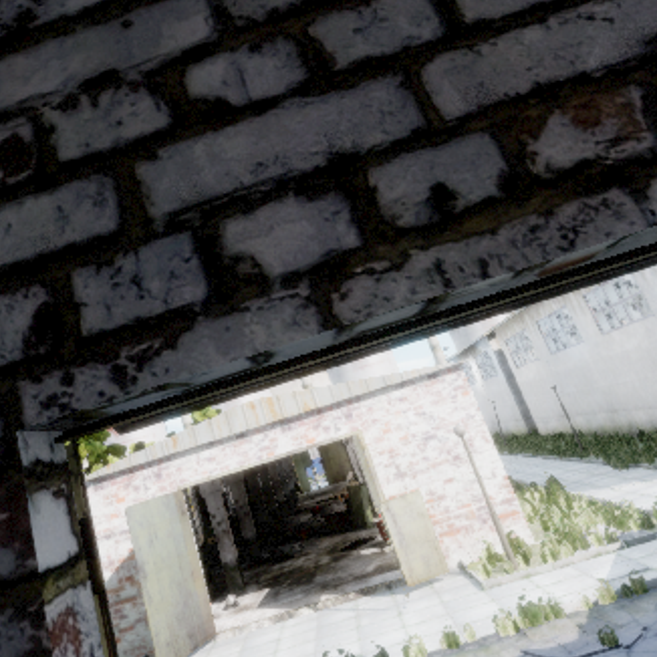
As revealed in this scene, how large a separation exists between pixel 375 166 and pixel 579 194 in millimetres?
509

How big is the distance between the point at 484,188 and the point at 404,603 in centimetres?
1731

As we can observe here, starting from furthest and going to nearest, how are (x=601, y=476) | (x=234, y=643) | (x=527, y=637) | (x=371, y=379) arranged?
(x=601, y=476) → (x=371, y=379) → (x=234, y=643) → (x=527, y=637)

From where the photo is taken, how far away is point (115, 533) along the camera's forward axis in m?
19.8

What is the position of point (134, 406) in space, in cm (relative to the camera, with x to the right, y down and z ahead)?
(-57, 22, 188)

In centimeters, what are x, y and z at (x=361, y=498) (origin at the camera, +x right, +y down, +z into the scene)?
(119, 724, 3093)

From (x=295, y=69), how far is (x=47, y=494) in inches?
53.6

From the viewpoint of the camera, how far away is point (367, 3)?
181 cm

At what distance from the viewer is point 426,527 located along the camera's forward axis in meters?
18.8

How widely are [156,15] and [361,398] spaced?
1885 centimetres

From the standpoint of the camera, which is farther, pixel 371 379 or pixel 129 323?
pixel 371 379

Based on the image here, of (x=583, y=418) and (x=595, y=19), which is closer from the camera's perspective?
(x=595, y=19)

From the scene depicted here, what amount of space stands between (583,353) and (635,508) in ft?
63.5

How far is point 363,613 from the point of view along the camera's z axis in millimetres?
17705

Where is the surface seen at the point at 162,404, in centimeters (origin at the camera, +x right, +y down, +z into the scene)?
(-49, 21, 187)

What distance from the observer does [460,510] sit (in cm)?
1993

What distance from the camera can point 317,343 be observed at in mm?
1826

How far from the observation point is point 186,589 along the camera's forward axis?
18698 millimetres

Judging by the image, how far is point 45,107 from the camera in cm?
177

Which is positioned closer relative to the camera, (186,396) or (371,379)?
(186,396)

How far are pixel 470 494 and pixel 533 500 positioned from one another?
287 inches

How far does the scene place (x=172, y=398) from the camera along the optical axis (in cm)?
194

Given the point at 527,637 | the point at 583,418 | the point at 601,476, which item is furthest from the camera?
the point at 583,418
